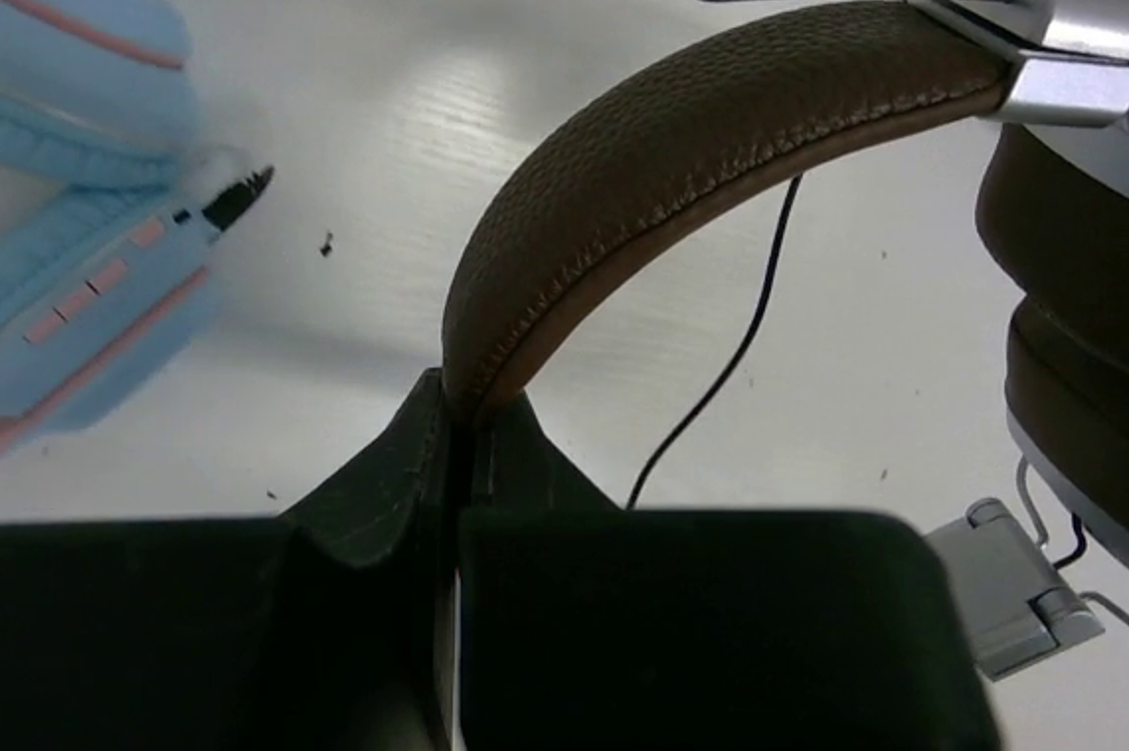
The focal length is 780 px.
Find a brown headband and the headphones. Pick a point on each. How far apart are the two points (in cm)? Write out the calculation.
Brown headband: at (787, 91), depth: about 9.2 cm
Headphones: at (18, 52), depth: about 18.4 cm
Difference across the image: about 15.5 cm
Depth difference = 18.4 - 9.2 = 9.2 cm
Straight-line distance = sqrt(difference across the image^2 + depth difference^2) = sqrt(15.5^2 + 9.2^2) = 18.0 cm
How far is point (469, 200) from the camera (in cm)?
29.4
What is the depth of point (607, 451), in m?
0.337
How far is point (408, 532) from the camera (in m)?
0.070
